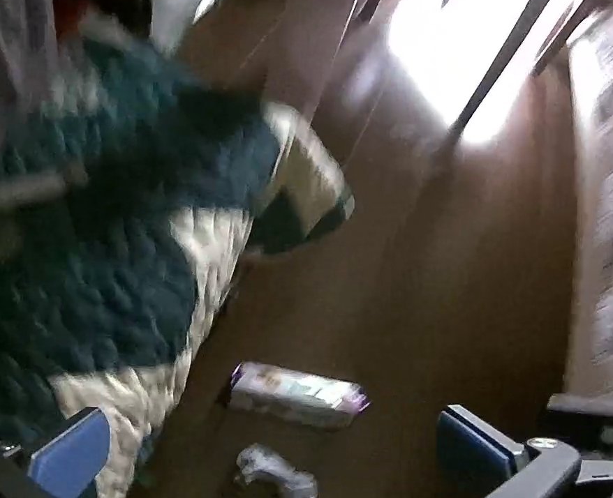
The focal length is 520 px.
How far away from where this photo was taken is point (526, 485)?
3.04 inches

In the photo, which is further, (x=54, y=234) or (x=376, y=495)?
(x=376, y=495)

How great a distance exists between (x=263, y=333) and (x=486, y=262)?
0.455m

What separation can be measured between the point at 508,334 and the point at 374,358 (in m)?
0.271

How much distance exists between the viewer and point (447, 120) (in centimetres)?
115.5

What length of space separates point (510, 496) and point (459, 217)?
972 mm

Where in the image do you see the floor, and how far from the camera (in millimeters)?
[454,213], 1005 millimeters

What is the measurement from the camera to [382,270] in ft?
2.925

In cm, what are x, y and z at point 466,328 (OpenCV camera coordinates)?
(27.6, 13.4, 86.9)

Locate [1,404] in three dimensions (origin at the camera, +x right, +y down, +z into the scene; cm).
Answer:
(-19.0, 9.5, 27.7)

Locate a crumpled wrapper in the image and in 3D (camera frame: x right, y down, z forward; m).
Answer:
(279, 475), at (-0.030, 0.274, 0.595)

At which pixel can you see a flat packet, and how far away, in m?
(296, 394), 0.713 m

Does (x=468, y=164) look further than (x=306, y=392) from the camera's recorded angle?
Yes

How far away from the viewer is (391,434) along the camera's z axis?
737 mm

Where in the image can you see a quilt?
(112, 256)

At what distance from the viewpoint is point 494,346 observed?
863 millimetres

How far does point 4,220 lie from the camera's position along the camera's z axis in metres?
0.331

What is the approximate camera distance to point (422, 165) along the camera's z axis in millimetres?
1056

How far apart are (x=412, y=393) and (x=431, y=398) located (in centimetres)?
3.5

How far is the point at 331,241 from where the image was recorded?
35.46 inches
